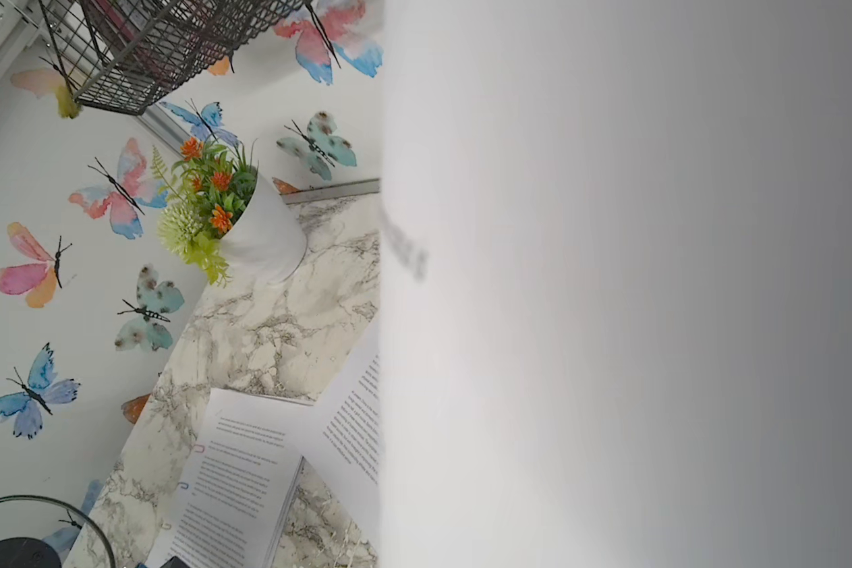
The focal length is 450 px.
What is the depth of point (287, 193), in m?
0.77
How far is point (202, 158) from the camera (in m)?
0.56
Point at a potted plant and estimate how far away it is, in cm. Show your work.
Pixel: (226, 223)
Endpoints: (160, 216), (285, 205)
Size in pixels = sqrt((285 - 160)^2 + (216 - 205)^2) = 125 px
Physical size: about 15.7 cm
Depth = focal length * physical size / size in pixels = 450 * 15.7 / 125 = 56.5 cm
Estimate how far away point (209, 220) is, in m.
0.56
